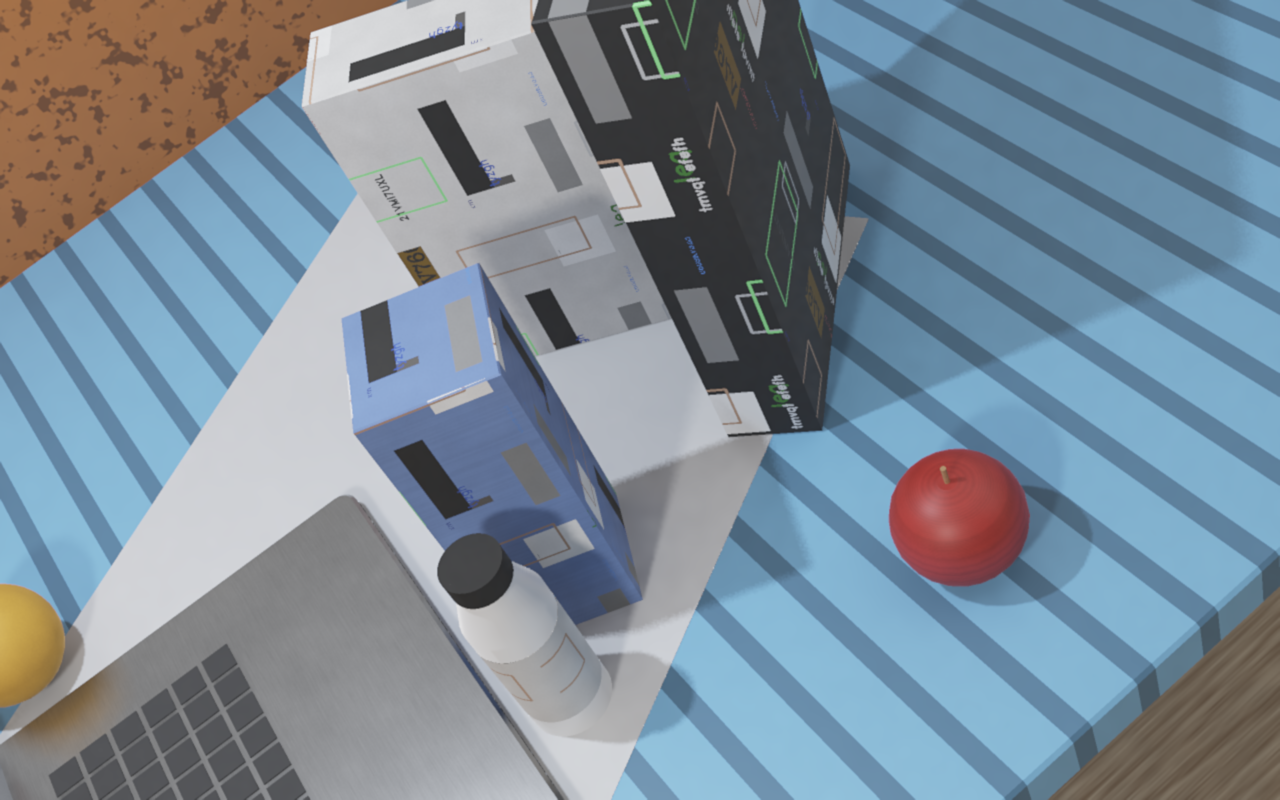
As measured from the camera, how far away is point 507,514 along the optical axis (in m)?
0.705

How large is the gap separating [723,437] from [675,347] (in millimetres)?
74

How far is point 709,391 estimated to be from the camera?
78.9cm

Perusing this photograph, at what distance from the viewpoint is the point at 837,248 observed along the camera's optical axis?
0.865 metres

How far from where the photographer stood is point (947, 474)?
684 mm

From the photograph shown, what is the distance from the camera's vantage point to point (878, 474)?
774mm

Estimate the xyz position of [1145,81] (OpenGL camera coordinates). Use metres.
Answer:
(0.283, 0.178, -0.878)

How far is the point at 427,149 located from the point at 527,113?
5.5cm

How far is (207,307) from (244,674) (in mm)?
308

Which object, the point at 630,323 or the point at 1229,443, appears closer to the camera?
the point at 1229,443

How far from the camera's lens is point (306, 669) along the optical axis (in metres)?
0.801

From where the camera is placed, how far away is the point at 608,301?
871mm

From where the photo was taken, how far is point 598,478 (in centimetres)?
78.1

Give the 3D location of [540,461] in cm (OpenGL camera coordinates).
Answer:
(-4.3, -2.7, -68.3)

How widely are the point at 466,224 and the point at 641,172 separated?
0.175 metres

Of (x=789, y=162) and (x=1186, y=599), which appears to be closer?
(x=1186, y=599)

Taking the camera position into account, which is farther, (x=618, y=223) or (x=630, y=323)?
(x=630, y=323)
